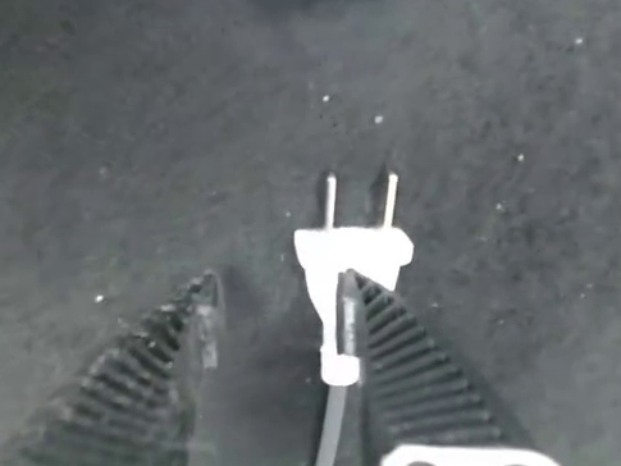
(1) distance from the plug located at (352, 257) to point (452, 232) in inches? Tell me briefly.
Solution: About 0.8 inches.
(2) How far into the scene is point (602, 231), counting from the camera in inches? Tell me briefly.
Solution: Close to 4.9 inches.
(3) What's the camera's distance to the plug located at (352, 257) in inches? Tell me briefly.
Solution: Somewhere near 4.7 inches.
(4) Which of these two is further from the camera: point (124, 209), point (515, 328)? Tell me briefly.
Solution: Point (515, 328) is deeper.
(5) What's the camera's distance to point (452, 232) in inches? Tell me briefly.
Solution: Estimated at 4.7 inches.
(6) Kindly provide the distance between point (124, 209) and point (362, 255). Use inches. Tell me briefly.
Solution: Estimated: 1.9 inches.
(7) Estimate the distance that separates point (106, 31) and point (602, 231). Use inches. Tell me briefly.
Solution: Estimated: 4.1 inches.
